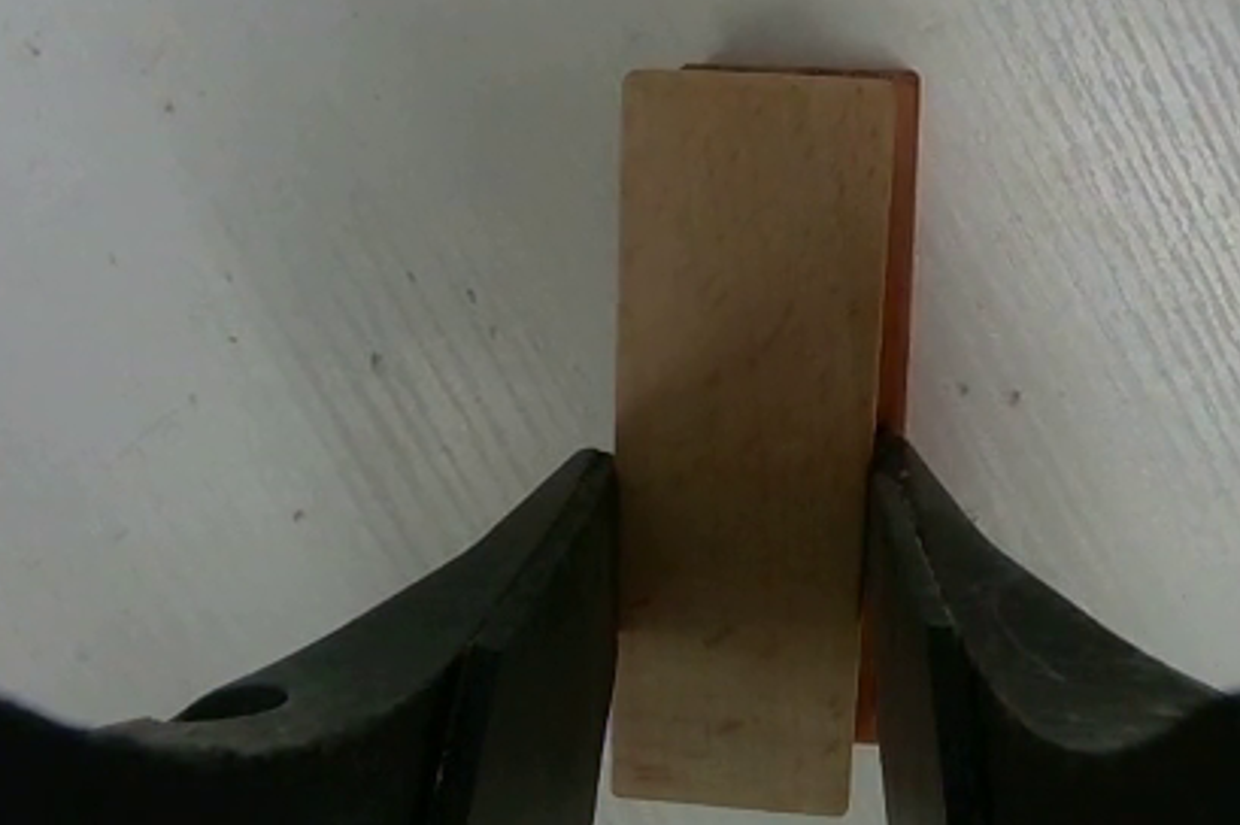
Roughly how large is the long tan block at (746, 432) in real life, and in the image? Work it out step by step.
Physical size ~ 8.6 cm
Edges: (730, 805), (762, 75)
Apparent size = sqrt((762 - 730)**2 + (805 - 75)**2) = 731 px
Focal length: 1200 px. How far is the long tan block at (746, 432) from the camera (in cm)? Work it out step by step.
Distance = focal length * physical size / apparent size = 1200 * 8.6 / 731 = 14.1 cm
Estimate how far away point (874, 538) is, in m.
0.128
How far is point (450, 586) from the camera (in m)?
0.098
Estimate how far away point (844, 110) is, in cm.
13.0
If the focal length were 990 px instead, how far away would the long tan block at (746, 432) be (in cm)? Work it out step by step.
Distance = focal length * physical size / apparent size = 990 * 8.6 / 731 = 11.6 cm
